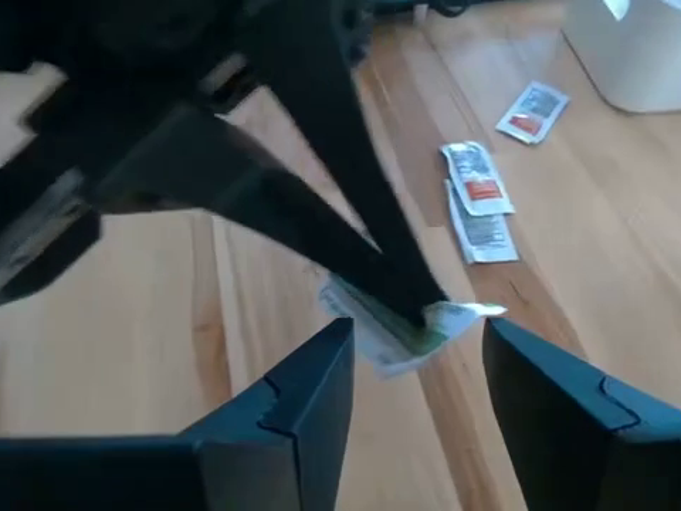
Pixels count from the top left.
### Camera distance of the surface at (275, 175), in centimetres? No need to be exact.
10

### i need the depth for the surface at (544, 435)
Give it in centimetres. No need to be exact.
7

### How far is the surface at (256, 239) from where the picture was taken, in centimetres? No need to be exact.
27

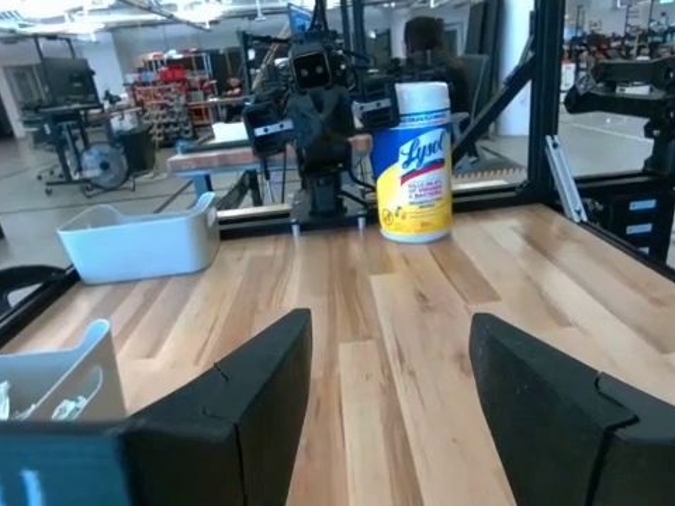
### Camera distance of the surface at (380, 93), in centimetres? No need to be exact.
56

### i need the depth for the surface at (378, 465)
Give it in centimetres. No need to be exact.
30

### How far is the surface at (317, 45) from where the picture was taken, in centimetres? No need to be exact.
55

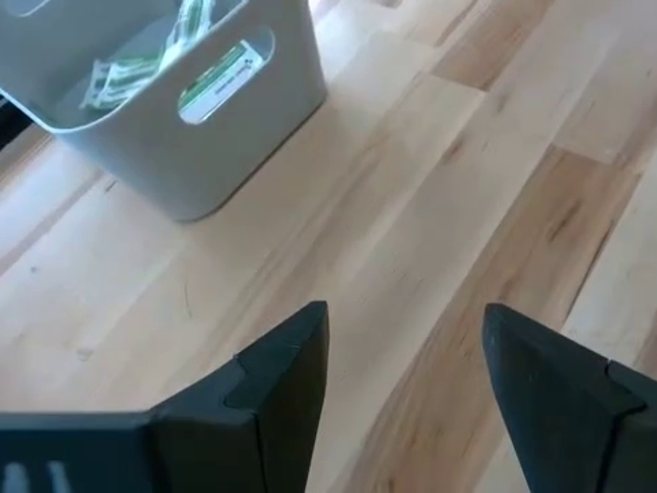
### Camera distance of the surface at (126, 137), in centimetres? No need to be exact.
19

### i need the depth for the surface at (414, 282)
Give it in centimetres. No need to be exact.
20

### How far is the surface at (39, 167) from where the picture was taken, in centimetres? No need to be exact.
31

